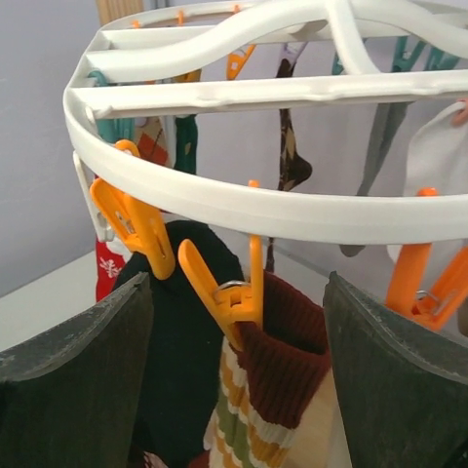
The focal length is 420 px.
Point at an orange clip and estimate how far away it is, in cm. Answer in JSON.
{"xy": [135, 218], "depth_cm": 18.9}
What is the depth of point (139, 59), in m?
0.28
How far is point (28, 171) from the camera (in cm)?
73.7
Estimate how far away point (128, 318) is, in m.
0.11
